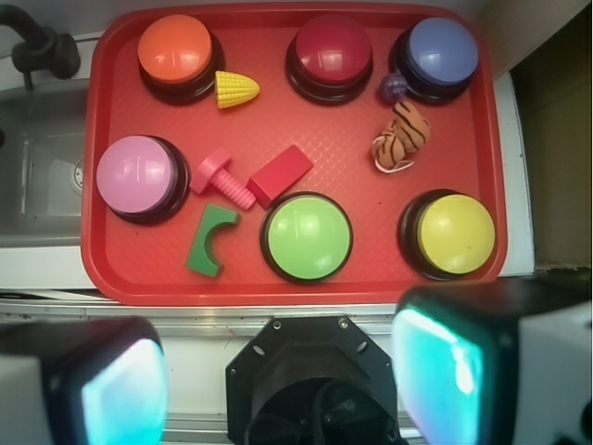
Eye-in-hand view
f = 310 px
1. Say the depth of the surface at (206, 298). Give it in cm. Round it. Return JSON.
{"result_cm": 28}
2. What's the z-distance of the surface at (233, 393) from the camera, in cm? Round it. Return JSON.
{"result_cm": 26}
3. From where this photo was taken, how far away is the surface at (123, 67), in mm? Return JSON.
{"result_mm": 309}
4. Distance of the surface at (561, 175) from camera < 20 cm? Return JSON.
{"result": false}
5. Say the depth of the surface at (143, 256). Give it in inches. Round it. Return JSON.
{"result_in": 12}
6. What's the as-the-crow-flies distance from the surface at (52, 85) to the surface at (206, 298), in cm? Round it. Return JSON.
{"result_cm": 29}
